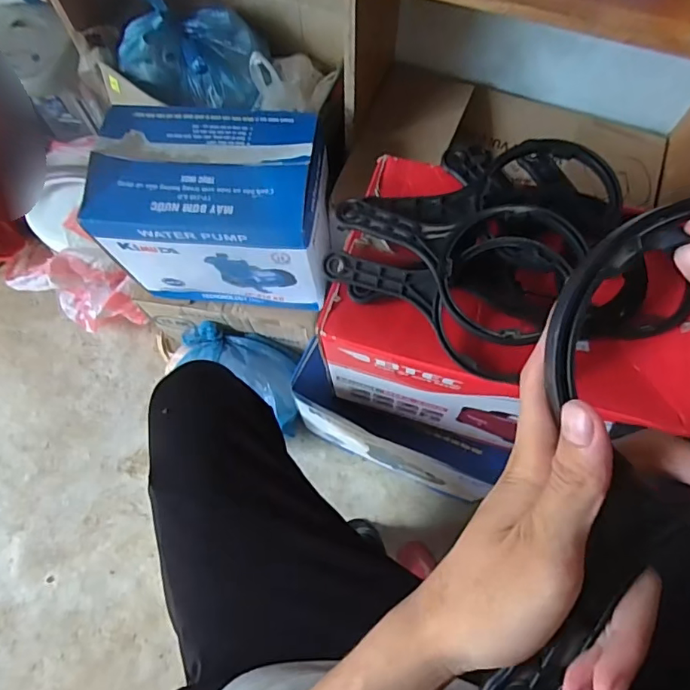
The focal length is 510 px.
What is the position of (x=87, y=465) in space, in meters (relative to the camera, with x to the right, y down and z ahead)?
(-0.530, 0.247, 1.045)

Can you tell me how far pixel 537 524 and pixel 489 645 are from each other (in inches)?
2.05

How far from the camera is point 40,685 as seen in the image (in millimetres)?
912

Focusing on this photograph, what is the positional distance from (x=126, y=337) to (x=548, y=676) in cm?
110.8

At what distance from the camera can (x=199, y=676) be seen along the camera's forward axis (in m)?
0.431

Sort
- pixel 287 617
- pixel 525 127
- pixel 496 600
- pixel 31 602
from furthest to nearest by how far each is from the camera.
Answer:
pixel 31 602 > pixel 525 127 > pixel 287 617 > pixel 496 600

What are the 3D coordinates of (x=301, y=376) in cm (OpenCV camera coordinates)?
(-6.6, 4.8, 77.7)

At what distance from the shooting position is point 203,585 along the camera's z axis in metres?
0.462

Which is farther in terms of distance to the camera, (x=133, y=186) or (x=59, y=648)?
(x=59, y=648)

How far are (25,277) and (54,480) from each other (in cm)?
40.6

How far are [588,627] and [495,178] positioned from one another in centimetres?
44.5

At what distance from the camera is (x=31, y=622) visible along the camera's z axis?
0.934 metres

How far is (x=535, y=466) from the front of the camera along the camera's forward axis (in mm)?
211

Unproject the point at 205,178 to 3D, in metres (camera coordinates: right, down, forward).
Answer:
(-0.194, -0.231, 0.706)

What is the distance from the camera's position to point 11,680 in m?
0.914

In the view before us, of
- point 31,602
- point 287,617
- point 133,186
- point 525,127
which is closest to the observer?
point 287,617

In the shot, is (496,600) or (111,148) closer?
(496,600)

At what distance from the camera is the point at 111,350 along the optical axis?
1.137 meters

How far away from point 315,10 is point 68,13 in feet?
1.316

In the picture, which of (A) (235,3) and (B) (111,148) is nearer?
(B) (111,148)

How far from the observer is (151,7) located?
849 millimetres

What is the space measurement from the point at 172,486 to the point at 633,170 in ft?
2.646

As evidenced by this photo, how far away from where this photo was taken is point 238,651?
1.447 feet
